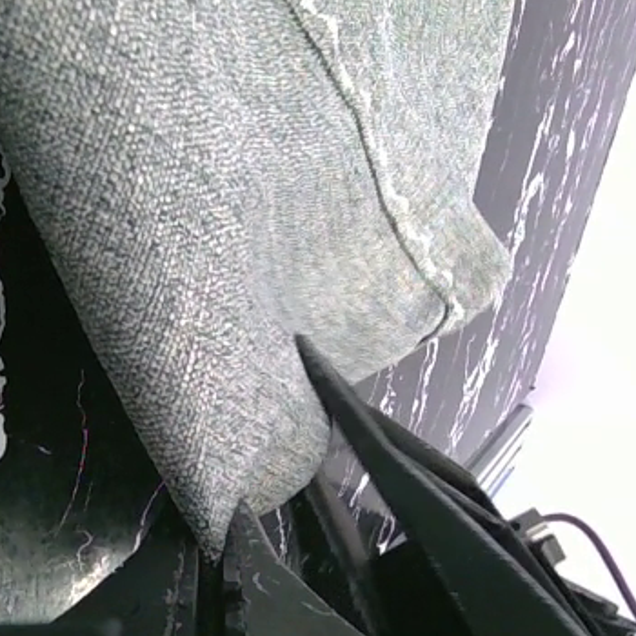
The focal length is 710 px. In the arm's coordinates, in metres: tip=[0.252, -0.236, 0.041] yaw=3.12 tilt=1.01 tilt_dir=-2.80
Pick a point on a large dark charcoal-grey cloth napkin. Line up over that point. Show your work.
Large dark charcoal-grey cloth napkin: at (302, 213)
Where the gripper would land: (99, 459)
Offset right in the picture ≈ 0.065 m
Offset up in the picture ≈ 0.045 m
Picture right, in the arm's axes = (cos(yaw), sin(yaw)) = (cos(3.12), sin(3.12)) = (-1.000, 0.022)
Picture up, in the arm's axes = (-sin(yaw), cos(yaw)) = (-0.022, -1.000)
Move = offset right * picture right + offset up * picture up = 0.065 * (-1.000, 0.022) + 0.045 * (-0.022, -1.000) = (-0.066, -0.044) m
Target = tip + move = (0.252, -0.236) + (-0.066, -0.044) = (0.186, -0.280) m
Length of the move = sqrt((-0.066)^2 + (-0.044)^2) = 0.079 m
Lined up already (within 0.02 m)? 0.079 >= 0.02, so no
